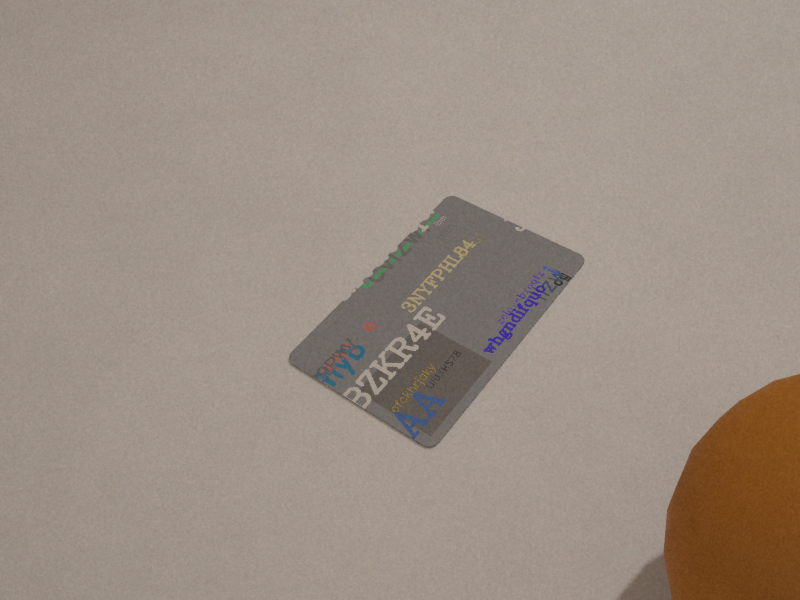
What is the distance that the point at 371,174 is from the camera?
31.0cm

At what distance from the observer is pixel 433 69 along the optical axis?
349 mm

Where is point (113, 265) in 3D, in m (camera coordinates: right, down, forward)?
(-0.095, -0.011, 0.288)

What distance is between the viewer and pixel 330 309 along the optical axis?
0.27 meters

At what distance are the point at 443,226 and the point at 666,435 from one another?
100 millimetres

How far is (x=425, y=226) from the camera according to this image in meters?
0.29

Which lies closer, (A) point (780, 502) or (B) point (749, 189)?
(A) point (780, 502)

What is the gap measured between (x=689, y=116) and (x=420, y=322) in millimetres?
138

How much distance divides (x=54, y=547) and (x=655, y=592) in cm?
15.2

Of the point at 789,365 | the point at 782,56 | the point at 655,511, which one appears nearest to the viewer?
the point at 655,511

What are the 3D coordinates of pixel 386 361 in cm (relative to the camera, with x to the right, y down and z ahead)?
(-0.4, 1.8, 25.6)

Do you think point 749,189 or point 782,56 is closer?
point 749,189

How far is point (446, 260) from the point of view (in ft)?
0.92

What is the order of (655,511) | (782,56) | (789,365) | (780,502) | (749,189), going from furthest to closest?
1. (782,56)
2. (749,189)
3. (789,365)
4. (655,511)
5. (780,502)

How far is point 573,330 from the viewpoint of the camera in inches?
10.26

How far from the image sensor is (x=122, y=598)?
21.5 centimetres

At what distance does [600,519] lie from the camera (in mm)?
221

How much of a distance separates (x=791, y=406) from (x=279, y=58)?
0.855 feet

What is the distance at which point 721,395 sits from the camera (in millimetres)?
243

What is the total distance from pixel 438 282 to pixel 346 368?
43 millimetres

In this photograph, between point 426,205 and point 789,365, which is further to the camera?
point 426,205

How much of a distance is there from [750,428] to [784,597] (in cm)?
3.3

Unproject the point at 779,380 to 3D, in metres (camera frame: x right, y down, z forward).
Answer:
(0.079, 0.017, 0.181)
